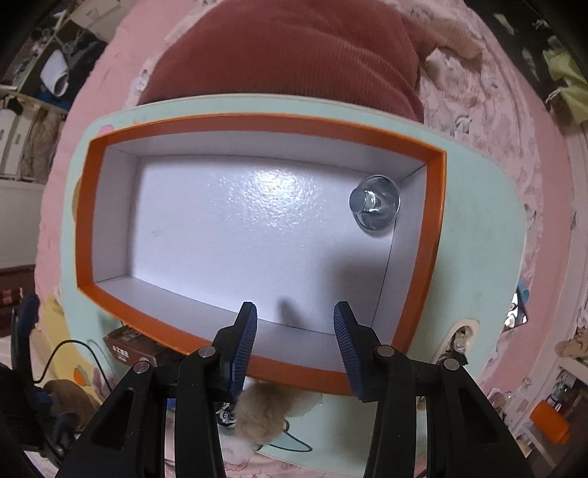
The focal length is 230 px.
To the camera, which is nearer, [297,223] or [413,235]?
[413,235]

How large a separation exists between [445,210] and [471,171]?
0.162 feet

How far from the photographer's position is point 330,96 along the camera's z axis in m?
0.155

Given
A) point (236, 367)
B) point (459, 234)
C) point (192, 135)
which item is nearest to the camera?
point (236, 367)

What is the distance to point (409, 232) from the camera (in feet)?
0.411

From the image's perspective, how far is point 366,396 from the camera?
0.059m

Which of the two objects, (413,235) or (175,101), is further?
(175,101)

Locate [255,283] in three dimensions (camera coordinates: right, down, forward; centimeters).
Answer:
(-3.0, 2.6, 17.4)

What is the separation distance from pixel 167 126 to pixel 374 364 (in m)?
0.168

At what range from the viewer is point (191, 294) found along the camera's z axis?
0.594 ft

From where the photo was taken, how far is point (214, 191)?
171 millimetres

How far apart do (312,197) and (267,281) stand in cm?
7.1

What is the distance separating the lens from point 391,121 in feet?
0.495

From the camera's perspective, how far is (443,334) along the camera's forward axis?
0.513ft

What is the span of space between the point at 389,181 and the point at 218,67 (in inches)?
7.18

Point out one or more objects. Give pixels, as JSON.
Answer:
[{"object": "box", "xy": [83, 221]}]

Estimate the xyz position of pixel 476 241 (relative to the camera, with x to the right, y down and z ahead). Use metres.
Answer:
(0.155, -0.007, 0.148)

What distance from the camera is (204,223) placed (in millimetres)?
175
